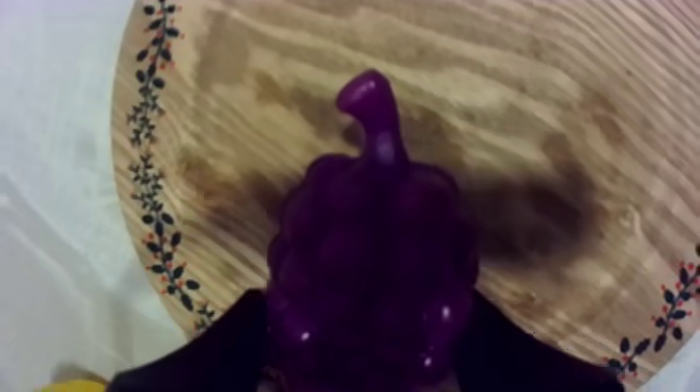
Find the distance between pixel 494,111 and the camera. 15.6 centimeters.
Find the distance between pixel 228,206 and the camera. 19.2 centimeters.
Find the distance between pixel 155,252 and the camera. 20.5 centimeters.
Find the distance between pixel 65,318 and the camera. 24.7 centimeters.
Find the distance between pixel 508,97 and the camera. 15.4 centimeters.
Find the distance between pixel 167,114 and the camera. 19.1 centimeters.
